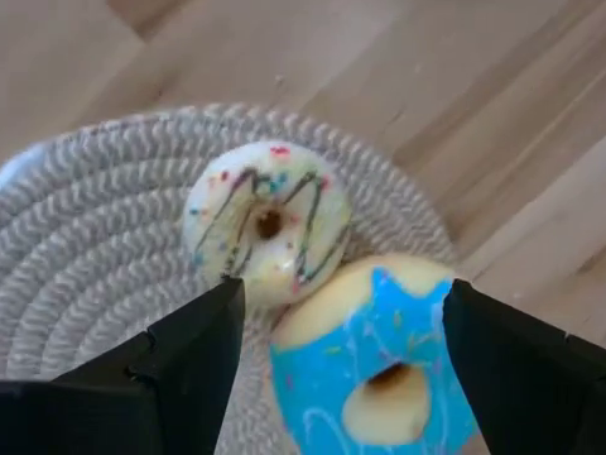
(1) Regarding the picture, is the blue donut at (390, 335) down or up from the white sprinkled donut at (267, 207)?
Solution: down
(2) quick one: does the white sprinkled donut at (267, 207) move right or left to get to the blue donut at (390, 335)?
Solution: right
